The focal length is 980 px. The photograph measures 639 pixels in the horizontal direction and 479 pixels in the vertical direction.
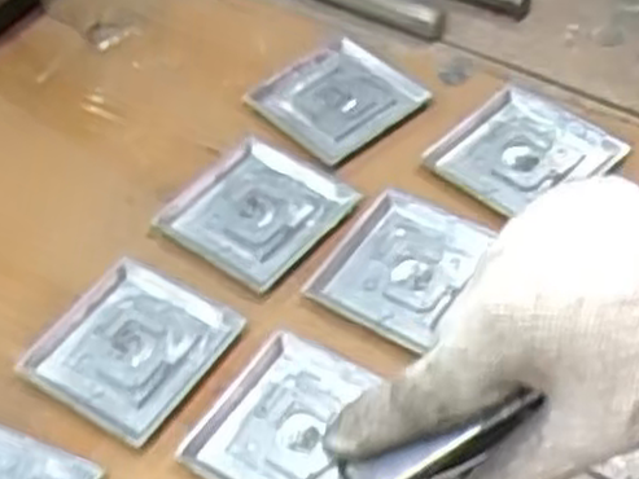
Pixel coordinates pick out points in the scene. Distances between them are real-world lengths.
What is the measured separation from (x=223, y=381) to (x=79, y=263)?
129 mm

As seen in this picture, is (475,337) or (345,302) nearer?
(475,337)

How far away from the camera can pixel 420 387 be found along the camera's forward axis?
1.172 ft

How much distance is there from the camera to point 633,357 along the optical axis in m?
0.322

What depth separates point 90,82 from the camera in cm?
69.4

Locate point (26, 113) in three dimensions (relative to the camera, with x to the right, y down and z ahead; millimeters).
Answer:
(-201, -87, 670)

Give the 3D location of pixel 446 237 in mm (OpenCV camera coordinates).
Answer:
(72, -1, 550)

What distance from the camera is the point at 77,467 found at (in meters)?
0.473

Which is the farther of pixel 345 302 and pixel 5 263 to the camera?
pixel 5 263

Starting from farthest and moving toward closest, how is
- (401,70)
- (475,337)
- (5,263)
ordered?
(401,70), (5,263), (475,337)

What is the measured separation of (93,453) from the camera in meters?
0.479

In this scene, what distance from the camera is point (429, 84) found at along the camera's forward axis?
63.9 centimetres

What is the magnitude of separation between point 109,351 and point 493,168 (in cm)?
24.5

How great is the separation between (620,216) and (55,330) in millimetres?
319

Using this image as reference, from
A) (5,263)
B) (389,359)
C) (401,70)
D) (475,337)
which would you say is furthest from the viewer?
(401,70)

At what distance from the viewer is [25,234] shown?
23.40 inches

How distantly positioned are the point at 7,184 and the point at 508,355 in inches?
15.85

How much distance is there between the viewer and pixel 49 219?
0.601 metres

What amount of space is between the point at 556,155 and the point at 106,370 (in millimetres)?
290

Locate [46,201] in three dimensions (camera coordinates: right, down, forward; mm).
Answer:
(-171, -24, 609)

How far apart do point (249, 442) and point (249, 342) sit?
59mm

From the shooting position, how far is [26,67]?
70.2 cm

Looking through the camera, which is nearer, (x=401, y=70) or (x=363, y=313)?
(x=363, y=313)
